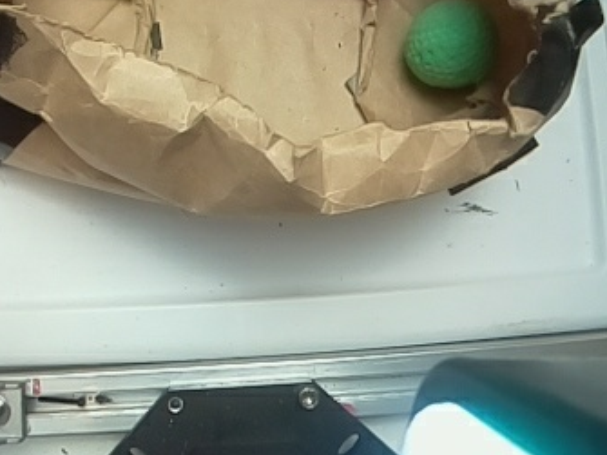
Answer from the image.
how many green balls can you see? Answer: there is one green ball.
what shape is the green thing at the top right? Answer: it's round, like a ball.
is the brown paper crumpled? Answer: yes, it is
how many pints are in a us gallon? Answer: there are 8 pints in a us gallon.
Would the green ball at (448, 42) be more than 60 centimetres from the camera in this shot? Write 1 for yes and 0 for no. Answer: 0
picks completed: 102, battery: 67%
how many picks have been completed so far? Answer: 102 picks
